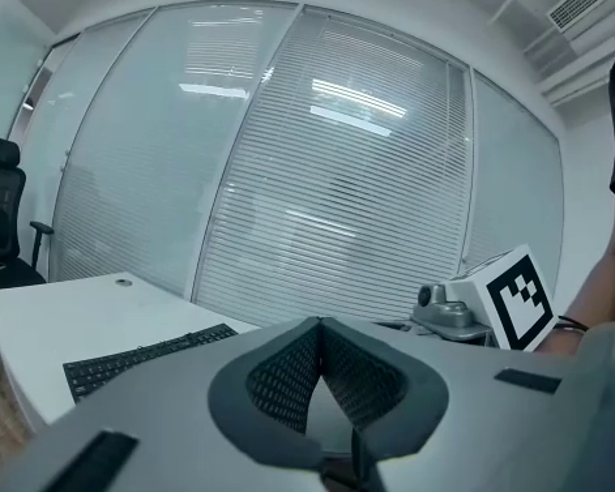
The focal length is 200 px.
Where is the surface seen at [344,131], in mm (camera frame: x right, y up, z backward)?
(145, 462, -704)

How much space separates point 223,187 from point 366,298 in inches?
27.21

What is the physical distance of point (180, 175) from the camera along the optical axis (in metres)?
0.686

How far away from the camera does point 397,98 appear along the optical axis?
701 millimetres

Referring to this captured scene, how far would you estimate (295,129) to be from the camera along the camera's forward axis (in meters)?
0.697

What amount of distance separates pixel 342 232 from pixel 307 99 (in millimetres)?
576

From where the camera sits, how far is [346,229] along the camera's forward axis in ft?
2.379

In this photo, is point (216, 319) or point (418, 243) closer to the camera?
point (216, 319)

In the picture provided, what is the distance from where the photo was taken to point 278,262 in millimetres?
723

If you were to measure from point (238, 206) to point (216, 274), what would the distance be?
0.889 ft

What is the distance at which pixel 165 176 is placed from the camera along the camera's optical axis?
683mm

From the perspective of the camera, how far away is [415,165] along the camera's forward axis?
0.722m

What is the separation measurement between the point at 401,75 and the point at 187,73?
1.045 m

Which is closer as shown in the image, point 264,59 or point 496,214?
point 264,59

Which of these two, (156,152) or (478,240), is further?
(478,240)

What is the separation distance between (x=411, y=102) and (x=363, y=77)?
25.6 cm

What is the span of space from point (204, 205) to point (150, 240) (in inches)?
11.28

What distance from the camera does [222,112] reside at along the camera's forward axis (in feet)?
2.210

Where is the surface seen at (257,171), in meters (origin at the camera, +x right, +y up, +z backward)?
(-0.190, 0.279, -0.702)

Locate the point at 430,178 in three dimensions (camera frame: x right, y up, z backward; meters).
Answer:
(0.529, 0.284, -0.727)

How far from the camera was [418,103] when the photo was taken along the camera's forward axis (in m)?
0.705
